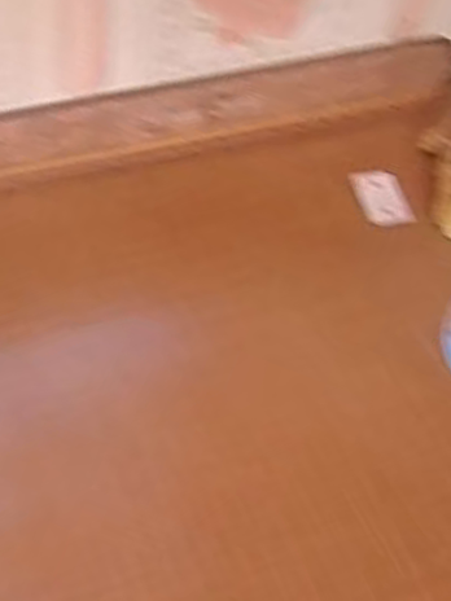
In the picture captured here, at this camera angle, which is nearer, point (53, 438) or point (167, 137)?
point (53, 438)

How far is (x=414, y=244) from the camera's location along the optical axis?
1.181 meters

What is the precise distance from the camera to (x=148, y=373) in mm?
997

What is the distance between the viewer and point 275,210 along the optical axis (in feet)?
3.923

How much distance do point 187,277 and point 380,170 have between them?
36.1 centimetres

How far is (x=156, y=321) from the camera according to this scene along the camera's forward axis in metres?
1.049

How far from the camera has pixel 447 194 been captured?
125.2 centimetres

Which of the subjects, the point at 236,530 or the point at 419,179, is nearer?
the point at 236,530

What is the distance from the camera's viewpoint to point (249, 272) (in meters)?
1.119

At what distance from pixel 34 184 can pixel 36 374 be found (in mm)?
323

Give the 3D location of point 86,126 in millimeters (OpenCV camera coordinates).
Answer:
(-199, -248, 1201)

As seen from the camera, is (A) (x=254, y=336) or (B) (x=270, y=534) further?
(A) (x=254, y=336)

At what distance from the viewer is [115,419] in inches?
37.62

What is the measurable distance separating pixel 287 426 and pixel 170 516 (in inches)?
6.83

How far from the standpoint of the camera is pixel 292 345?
1052 mm

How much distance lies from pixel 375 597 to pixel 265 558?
0.116m

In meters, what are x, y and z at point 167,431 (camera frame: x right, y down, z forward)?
(-0.065, 0.147, 0.954)

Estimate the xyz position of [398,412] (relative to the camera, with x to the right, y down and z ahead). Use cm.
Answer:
(20.0, 13.0, 101.5)

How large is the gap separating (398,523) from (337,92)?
2.230 feet

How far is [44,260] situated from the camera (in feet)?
3.583

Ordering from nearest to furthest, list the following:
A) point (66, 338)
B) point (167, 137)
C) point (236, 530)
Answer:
point (236, 530)
point (66, 338)
point (167, 137)

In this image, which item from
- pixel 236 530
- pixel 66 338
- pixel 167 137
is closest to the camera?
pixel 236 530

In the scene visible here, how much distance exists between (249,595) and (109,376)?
0.288 metres
